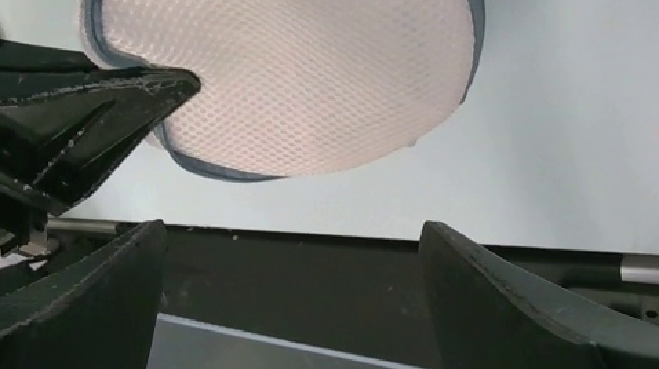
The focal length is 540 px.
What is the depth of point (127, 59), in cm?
22.0
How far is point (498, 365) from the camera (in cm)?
9.2
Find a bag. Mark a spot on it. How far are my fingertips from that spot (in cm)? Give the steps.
Where the fingertips would meet: at (282, 219), depth ≈ 14.9 cm
Bag: at (291, 25), depth ≈ 20.7 cm
Ahead = object depth - fingertip depth = 20.7 - 14.9 = 5.8 cm
Right of the fingertips ≈ 0.3 cm
Down from the fingertips ≈ -6.8 cm
Straight-line distance = √(ahead² + right² + down²) = √(5.8² + 0.3² + (-6.8)²) = 8.9 cm
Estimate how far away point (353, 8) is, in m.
0.201
